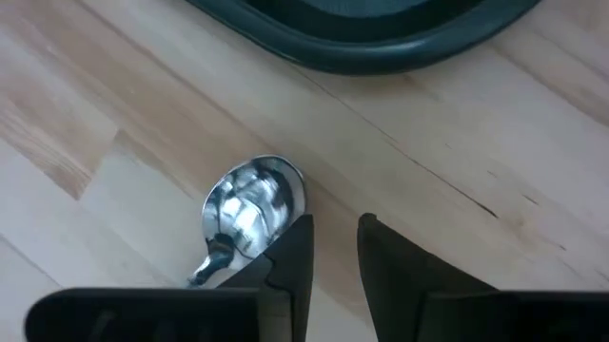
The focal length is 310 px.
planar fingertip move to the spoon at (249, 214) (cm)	left 3.2 and up 0.1
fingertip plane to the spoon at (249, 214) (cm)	0.7
